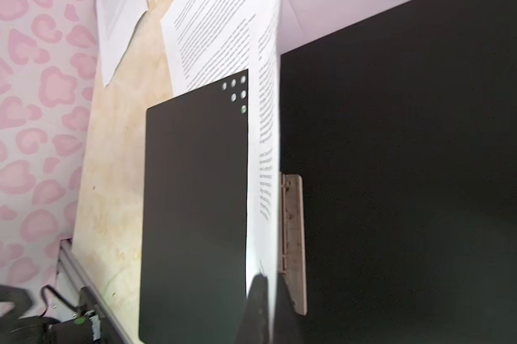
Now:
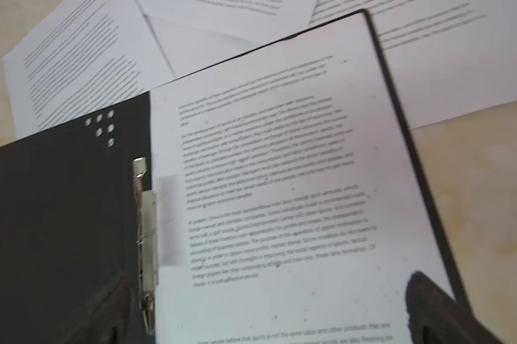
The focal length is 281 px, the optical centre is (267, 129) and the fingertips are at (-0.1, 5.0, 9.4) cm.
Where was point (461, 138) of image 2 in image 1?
out of view
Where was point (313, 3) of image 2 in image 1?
out of view
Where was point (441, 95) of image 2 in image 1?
out of view
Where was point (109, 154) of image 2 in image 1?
[243, 120]
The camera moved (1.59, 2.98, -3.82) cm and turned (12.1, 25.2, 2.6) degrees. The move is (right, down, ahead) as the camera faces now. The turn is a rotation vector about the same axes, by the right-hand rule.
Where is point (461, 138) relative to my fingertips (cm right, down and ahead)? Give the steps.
In image 1: out of view, so can't triangulate
Estimated depth ~ 18.8 cm
Right of the camera = (x - centre x) * depth / focal length = (461 - 267) * 18.8 / 281 = 13.0 cm
Down from the camera = (y - centre y) * depth / focal length = (138 - 129) * 18.8 / 281 = 0.6 cm
Offset = (right, down, depth) - fingertips = (13.0, 0.6, 18.8) - (-0.1, 5.0, 9.4) = (13.1, -4.4, 9.4) cm
Between the fingers? no
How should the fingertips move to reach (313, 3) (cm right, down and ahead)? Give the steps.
In image 1: out of view, so can't triangulate
Estimated depth ~ 24.9 cm
Right of the camera ~ 4.1 cm
Down from the camera ~ -10.5 cm
Offset = (right, down, depth) - fingertips = (4.1, -10.5, 24.9) - (-0.1, 5.0, 9.4) = (4.2, -15.5, 15.5) cm
Between the fingers? no
